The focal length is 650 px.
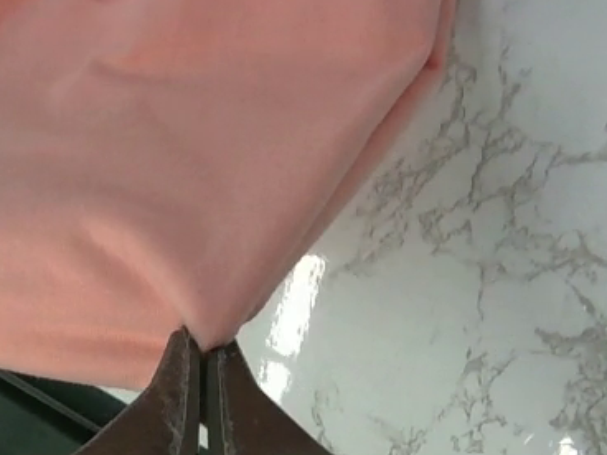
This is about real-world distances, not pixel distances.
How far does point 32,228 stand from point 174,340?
6.6cm

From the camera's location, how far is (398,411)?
272 millimetres

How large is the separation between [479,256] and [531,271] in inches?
0.75

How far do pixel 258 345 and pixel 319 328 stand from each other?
0.102 ft

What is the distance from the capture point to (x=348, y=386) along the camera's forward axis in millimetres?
279

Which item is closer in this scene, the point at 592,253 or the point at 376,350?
the point at 592,253

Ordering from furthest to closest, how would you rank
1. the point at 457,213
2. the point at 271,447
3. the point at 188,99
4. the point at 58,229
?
the point at 457,213 → the point at 188,99 → the point at 58,229 → the point at 271,447

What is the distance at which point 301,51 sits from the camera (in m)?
0.240

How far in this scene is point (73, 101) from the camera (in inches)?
9.55

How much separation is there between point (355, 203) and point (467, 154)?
48 mm

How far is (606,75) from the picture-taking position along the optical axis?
23.7 cm

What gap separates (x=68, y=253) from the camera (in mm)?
164

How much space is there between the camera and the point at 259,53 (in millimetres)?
245

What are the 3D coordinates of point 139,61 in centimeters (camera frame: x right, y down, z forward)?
(-6.6, -6.7, 25.6)

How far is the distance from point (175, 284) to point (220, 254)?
14mm

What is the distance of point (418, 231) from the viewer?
0.866 ft

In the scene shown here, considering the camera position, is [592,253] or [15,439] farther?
[15,439]

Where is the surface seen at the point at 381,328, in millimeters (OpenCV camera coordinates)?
(32, 42, 272)

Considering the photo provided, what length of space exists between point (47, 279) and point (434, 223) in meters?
0.155

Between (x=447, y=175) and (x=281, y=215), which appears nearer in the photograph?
(x=281, y=215)

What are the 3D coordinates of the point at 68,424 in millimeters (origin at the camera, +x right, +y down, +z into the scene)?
(-131, 110, 341)

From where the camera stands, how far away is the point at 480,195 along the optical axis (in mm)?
255

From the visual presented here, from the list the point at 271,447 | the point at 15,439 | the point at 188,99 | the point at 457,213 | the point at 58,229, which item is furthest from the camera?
the point at 15,439
